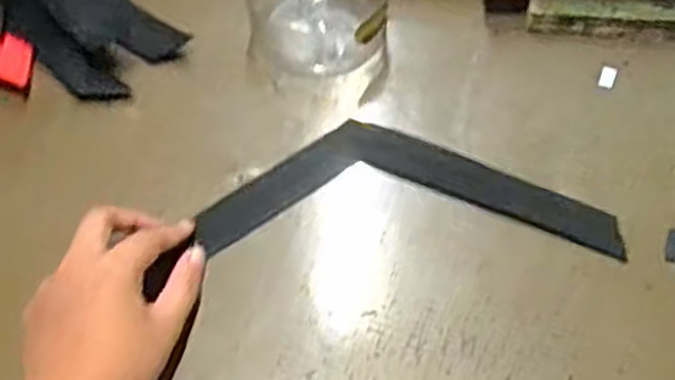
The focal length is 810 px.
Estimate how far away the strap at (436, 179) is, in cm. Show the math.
Endpoints: (195, 219), (620, 225)
Actual size ≈ 27.3 cm
Size in pixels = √((620 - 195)² + (225 - 219)²) = 425 px
Depth = focal length · actual size / size in pixels = 810 · 27.3 / 425 = 52.0 cm
